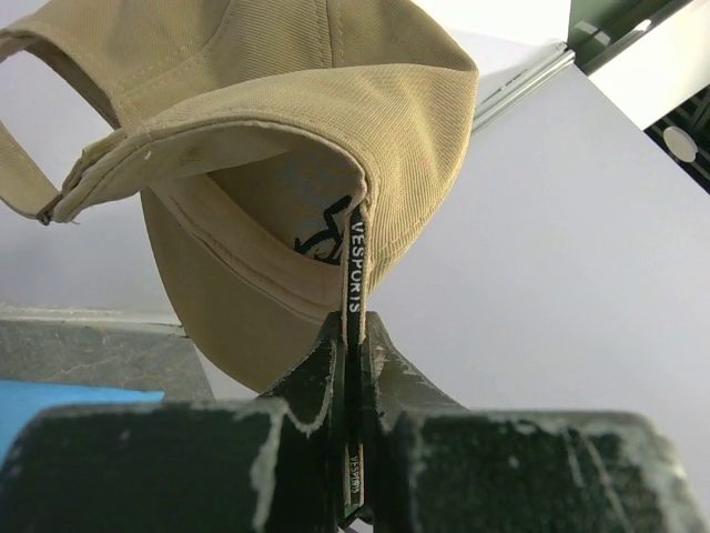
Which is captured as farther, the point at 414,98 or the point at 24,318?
the point at 24,318

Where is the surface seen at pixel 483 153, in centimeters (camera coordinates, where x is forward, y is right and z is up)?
(83.4, 23.4, 21.6)

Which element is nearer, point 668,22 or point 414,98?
point 414,98

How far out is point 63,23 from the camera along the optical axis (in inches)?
6.62

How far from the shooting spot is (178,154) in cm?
12.6

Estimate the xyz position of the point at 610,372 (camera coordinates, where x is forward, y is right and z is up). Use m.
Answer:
(0.682, 0.395, -0.170)

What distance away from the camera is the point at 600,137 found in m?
0.768

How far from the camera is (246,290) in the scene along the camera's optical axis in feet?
0.625

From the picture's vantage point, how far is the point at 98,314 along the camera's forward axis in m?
0.731

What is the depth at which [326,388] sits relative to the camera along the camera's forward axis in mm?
85

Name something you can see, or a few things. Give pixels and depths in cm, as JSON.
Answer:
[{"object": "tan cap", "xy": [333, 110], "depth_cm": 12.0}]

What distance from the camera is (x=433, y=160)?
0.150 metres

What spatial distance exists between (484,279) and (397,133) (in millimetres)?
686

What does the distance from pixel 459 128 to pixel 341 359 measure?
0.100 m

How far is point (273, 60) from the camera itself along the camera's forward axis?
0.186 meters

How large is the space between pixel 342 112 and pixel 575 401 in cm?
71.6

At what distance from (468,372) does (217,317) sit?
62.8 centimetres

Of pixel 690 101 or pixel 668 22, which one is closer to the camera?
pixel 668 22
